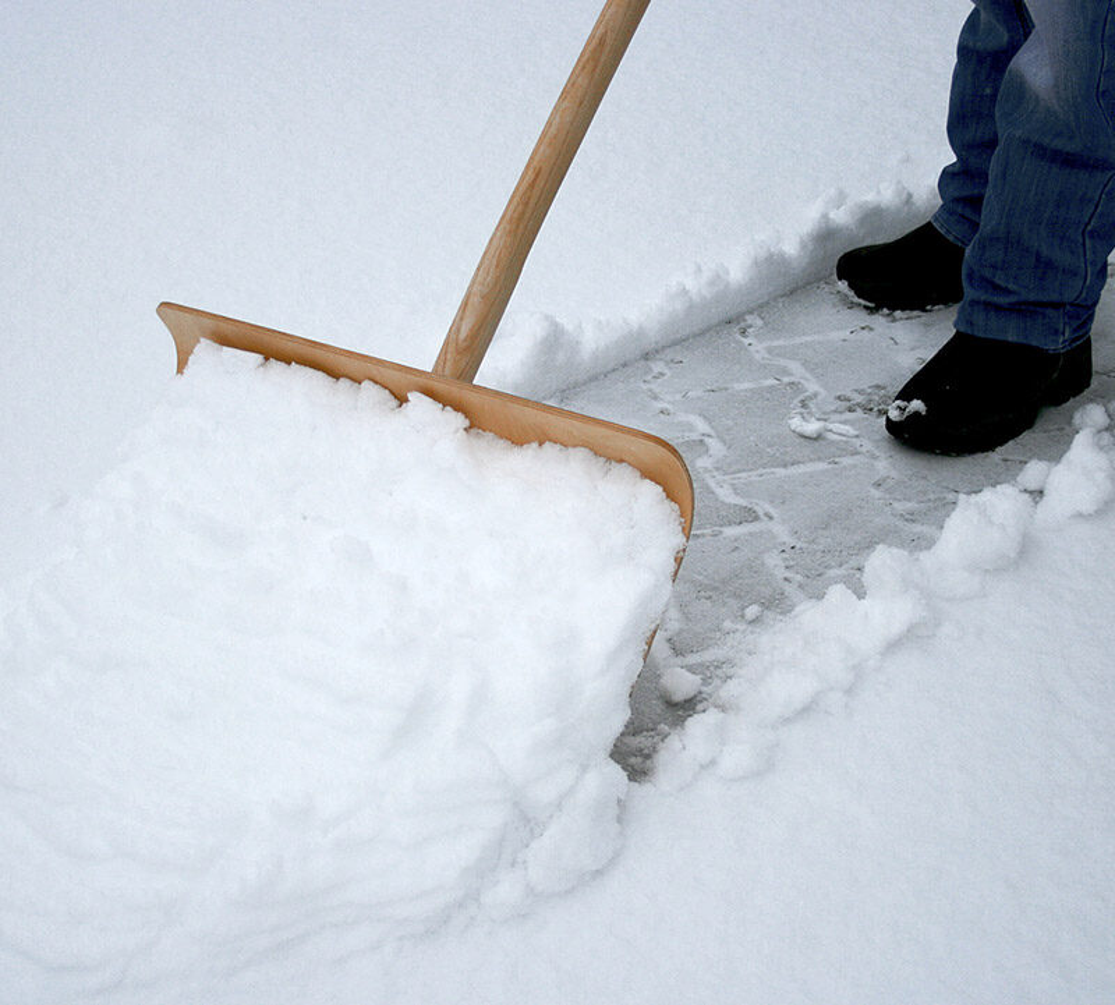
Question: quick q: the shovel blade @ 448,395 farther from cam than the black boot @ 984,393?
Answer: no

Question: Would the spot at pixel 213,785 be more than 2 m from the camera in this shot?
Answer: no

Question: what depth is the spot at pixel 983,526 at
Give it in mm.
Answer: 1598 mm

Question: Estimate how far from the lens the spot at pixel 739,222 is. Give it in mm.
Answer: 2391 mm

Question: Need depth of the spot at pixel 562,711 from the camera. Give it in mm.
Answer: 1344 mm

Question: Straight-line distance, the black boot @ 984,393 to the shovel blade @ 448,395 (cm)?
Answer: 66.6 cm

